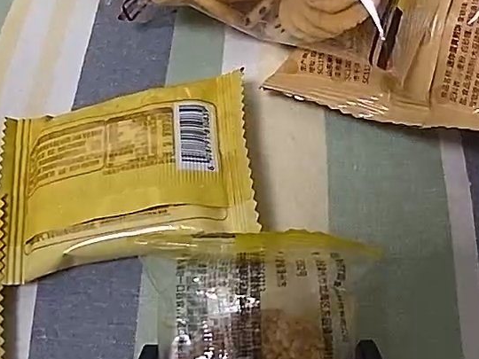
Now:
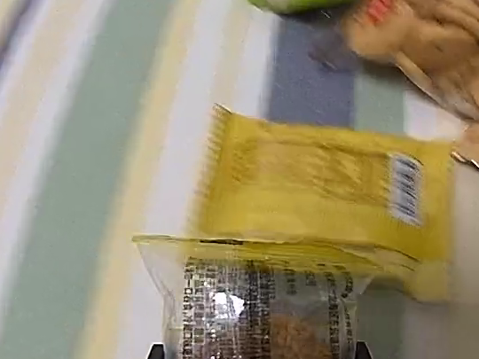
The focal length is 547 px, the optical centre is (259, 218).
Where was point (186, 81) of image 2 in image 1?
[15, 64]
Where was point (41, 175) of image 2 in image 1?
out of view
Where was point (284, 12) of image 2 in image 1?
out of view
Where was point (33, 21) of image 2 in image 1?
out of view
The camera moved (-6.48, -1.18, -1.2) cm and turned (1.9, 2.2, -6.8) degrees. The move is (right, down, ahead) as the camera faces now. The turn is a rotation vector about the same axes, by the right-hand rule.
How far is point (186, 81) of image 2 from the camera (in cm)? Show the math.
In image 1: (15, 64)
Lens distortion: too large to triangulate
Depth by eye ≈ 19.6 cm
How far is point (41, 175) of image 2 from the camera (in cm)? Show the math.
In image 1: out of view, so can't triangulate
Depth by eye ≈ 18.0 cm
